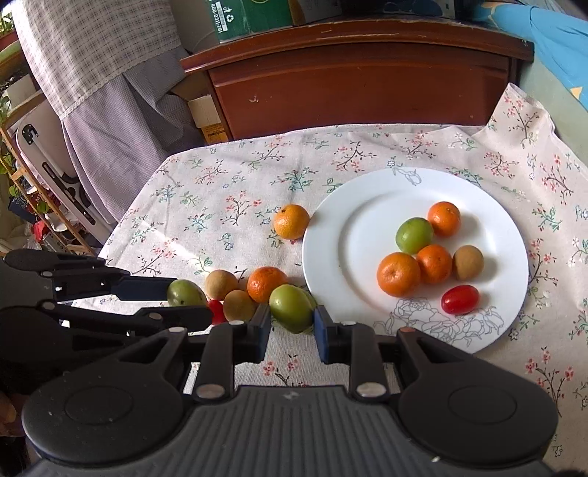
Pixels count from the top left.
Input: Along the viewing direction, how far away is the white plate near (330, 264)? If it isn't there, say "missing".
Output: approx. 222 mm
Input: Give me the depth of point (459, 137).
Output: approx. 292 mm
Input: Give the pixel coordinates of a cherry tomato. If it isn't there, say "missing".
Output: (461, 299)
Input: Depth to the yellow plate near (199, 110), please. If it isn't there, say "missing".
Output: missing
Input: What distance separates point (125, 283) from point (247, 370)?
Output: approx. 109 mm
